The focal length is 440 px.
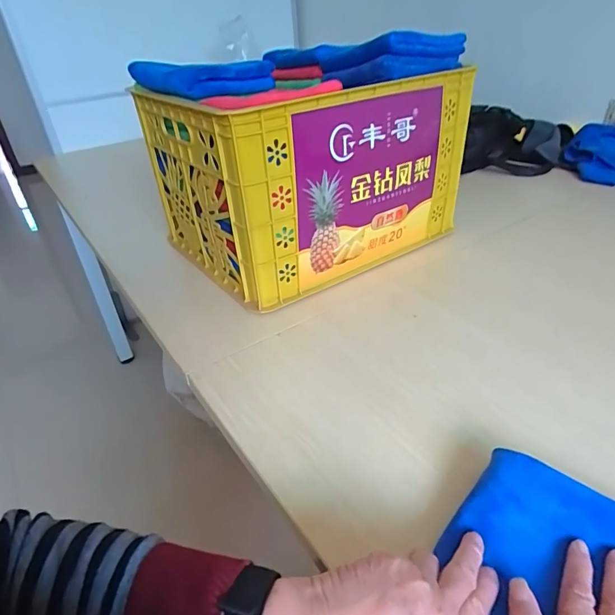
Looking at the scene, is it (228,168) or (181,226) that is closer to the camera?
(228,168)

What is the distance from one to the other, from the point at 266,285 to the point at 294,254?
0.211ft

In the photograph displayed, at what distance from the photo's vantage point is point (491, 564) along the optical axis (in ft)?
1.088

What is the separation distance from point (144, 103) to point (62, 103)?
1853mm

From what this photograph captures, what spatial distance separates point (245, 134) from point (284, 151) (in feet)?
0.195

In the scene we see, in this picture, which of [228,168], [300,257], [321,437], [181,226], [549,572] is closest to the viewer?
[549,572]

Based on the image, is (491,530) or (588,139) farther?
(588,139)

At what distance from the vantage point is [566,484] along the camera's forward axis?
0.361 meters

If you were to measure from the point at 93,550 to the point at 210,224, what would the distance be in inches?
20.67

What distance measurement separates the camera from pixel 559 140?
52.22 inches

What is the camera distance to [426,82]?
2.340ft

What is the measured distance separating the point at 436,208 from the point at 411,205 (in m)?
0.092

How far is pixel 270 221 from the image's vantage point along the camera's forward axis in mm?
632

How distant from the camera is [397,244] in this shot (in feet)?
2.737

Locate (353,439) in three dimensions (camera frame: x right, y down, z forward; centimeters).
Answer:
(4.8, 13.8, 46.1)

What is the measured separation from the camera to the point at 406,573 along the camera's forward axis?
279 mm

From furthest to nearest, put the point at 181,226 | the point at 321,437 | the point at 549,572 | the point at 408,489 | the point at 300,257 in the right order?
the point at 181,226, the point at 300,257, the point at 321,437, the point at 408,489, the point at 549,572

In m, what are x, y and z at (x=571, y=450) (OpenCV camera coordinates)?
(0.268, 0.145, 0.451)

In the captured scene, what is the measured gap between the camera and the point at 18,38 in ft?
7.257

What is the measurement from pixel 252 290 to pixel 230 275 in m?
0.082

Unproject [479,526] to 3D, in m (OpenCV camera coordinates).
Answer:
(0.136, 0.173, 0.350)

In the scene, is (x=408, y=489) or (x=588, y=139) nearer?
(x=408, y=489)

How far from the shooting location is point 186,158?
2.357 ft
